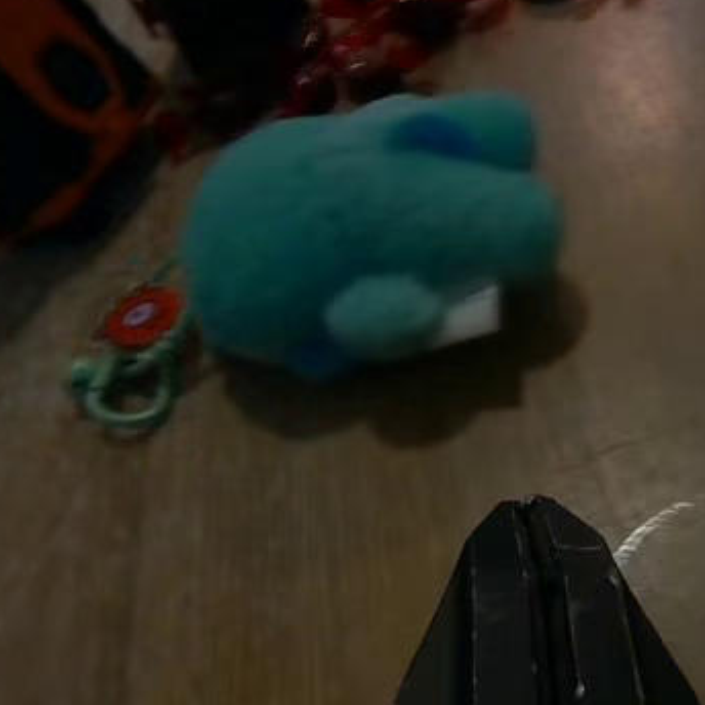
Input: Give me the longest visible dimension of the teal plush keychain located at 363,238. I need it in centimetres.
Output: 9cm
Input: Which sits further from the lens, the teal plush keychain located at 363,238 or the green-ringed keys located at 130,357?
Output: the green-ringed keys
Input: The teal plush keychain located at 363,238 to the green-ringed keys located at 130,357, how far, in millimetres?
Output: 91mm
